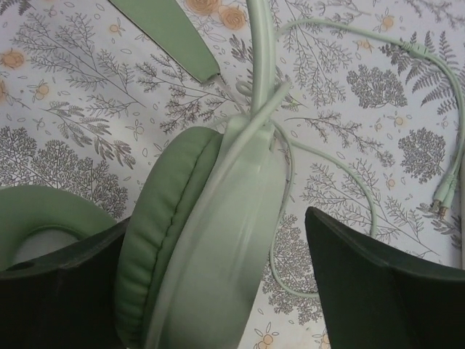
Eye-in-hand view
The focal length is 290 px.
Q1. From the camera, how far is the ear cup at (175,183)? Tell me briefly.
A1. Maybe 99 millimetres.

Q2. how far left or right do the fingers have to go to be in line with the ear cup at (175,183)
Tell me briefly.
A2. I'd say 18 millimetres to the left.

